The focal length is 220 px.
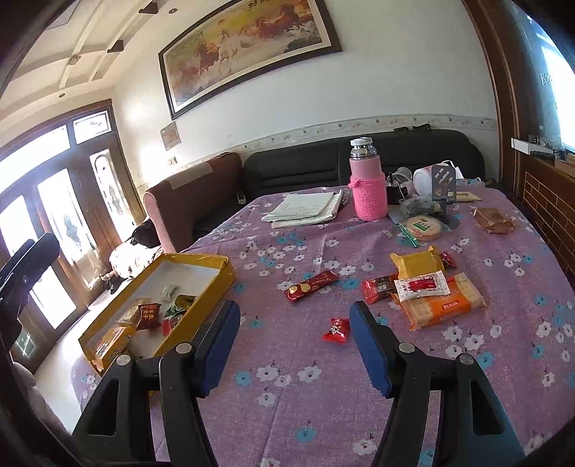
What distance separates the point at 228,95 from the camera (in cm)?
171.0

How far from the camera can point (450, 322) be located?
0.728 ft

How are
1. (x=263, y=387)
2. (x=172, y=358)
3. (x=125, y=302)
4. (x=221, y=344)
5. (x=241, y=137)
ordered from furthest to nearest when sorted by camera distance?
(x=241, y=137) → (x=125, y=302) → (x=263, y=387) → (x=221, y=344) → (x=172, y=358)

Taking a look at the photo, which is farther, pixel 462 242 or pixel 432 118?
pixel 432 118

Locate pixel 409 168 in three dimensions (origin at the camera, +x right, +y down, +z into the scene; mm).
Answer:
(806, -541, 1314)

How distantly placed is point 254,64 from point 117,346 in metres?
2.168

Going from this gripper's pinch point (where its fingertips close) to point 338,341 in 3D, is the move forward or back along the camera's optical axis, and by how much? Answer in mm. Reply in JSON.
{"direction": "forward", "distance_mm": 121}

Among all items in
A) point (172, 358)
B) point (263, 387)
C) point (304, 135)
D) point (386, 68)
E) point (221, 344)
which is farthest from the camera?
point (304, 135)

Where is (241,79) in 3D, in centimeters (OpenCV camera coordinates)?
(-48.1, -154.6, 158.1)

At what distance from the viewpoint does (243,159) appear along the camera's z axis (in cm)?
204.4

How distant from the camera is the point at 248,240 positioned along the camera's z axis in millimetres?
513

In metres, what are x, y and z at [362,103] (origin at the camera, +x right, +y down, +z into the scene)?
(0.545, -1.129, 1.425)

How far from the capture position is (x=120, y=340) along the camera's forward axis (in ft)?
0.780

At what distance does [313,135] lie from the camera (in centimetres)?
169.8

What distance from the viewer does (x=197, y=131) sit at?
203.7 centimetres

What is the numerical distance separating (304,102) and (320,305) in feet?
5.910

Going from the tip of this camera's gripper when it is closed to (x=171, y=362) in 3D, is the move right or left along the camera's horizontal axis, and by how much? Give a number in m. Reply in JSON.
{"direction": "left", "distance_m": 0.045}

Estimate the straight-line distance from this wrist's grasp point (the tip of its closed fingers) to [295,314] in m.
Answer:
0.197

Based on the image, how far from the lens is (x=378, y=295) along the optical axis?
0.970 ft

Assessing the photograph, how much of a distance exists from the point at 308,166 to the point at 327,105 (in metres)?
0.568

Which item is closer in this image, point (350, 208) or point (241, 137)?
point (350, 208)

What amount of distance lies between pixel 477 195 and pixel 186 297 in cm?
77.3

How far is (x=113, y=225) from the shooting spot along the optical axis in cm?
252.5

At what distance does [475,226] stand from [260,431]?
20.78 inches

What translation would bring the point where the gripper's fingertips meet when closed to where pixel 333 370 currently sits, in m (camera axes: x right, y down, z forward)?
(0.045, 0.106, 0.093)

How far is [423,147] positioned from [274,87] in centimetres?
132.3
